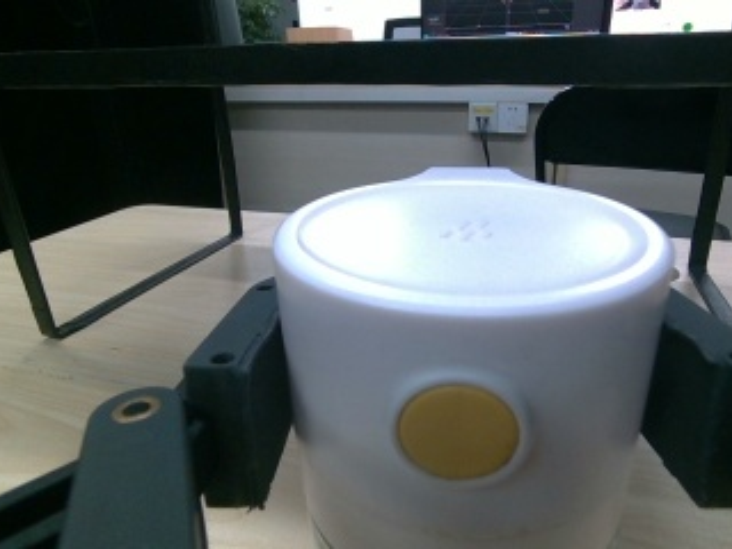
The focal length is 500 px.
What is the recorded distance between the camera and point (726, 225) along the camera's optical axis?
1.160 meters

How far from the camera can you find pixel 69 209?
1536 millimetres

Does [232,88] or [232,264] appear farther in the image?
[232,88]

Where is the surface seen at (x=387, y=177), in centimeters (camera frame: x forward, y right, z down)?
(149.8, 6.9, -29.2)

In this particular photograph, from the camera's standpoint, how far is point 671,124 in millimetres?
787

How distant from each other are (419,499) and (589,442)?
26mm

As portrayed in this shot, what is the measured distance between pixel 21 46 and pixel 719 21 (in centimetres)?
191.1

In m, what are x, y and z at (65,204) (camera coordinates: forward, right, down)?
(1.529, -0.876, -0.205)

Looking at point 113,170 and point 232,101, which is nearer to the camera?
point 113,170

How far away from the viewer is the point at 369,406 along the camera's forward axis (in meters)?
0.069

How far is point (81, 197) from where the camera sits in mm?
1533

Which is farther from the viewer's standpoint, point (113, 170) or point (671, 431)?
point (113, 170)

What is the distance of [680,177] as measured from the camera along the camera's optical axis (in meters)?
1.168

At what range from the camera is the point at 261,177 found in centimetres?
164.4

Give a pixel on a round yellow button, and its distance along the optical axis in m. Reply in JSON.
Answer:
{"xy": [458, 431], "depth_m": 0.065}

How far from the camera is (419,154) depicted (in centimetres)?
144.1

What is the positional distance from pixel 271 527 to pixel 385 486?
0.139 metres

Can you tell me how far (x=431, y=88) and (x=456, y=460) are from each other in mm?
1419
